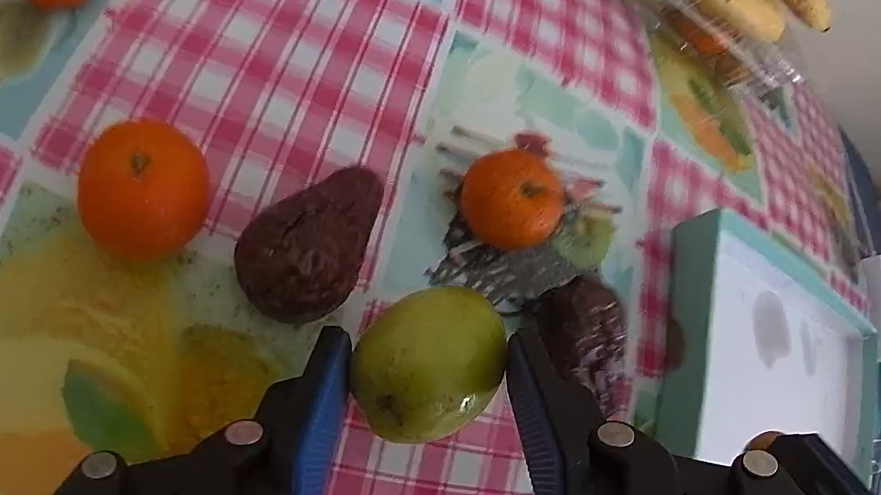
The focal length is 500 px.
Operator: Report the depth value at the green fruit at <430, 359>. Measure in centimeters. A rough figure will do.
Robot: 11 cm
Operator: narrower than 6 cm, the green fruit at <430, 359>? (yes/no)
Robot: Yes
